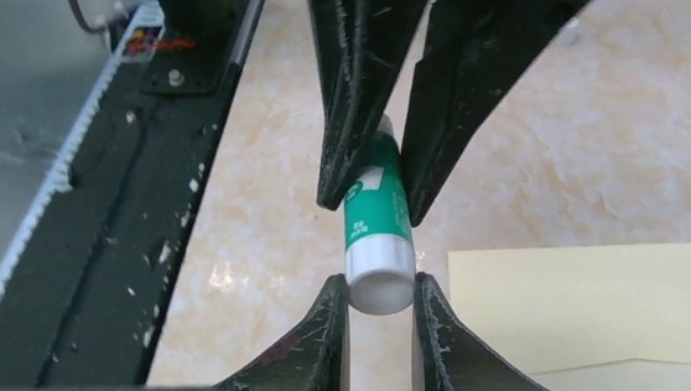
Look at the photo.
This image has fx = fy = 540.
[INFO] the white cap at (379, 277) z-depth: 0.134 metres
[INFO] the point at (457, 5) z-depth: 0.149 metres
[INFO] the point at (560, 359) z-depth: 0.315 metres
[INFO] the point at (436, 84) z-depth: 0.155 metres
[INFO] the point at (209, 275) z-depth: 0.388 metres
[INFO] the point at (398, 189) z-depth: 0.156 metres
